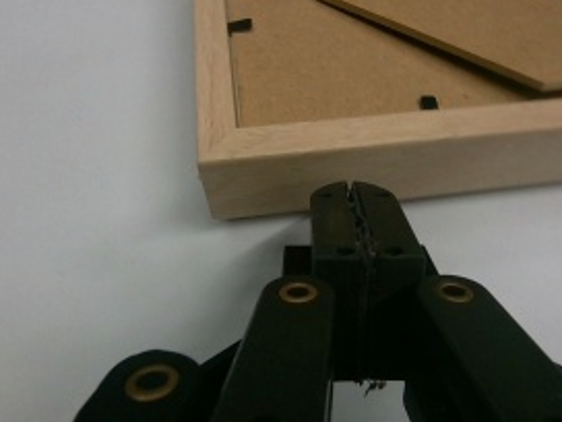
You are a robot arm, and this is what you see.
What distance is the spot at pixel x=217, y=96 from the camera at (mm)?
100 millimeters
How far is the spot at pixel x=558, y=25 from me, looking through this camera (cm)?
11.4 centimeters
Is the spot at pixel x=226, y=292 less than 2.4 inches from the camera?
No
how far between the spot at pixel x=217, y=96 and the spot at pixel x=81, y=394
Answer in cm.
7.1 centimeters
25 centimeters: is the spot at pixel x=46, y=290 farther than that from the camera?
No
